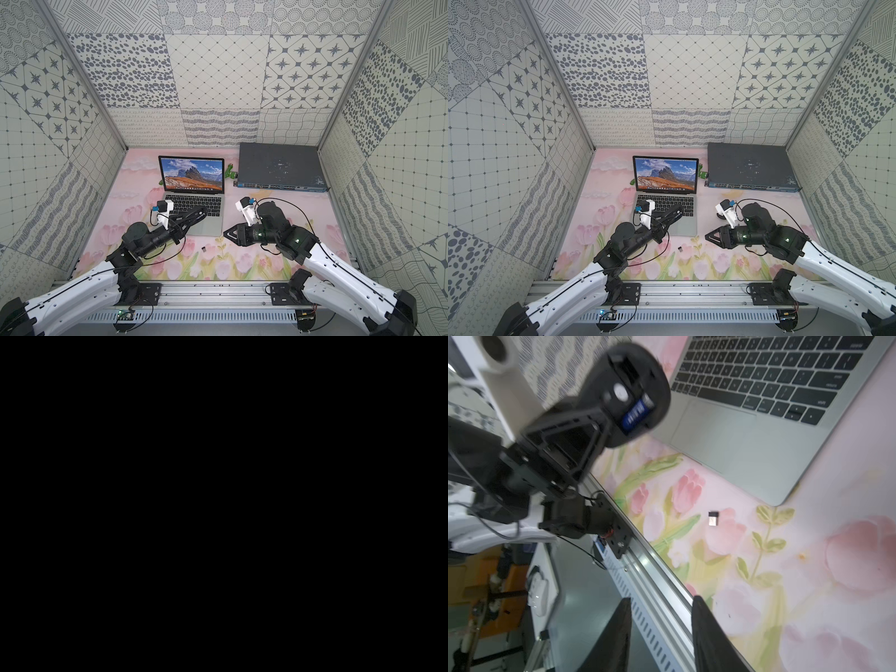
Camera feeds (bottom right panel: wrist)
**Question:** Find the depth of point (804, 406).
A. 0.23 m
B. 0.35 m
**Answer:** A. 0.23 m

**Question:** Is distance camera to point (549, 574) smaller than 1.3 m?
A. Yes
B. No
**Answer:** A. Yes

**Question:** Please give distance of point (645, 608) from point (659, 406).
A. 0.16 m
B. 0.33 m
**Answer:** B. 0.33 m

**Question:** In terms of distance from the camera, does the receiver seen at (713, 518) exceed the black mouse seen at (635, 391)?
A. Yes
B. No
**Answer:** A. Yes

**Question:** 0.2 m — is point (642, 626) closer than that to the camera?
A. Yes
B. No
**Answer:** B. No

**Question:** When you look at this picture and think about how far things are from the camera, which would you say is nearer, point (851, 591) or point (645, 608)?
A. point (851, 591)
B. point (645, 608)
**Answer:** A. point (851, 591)

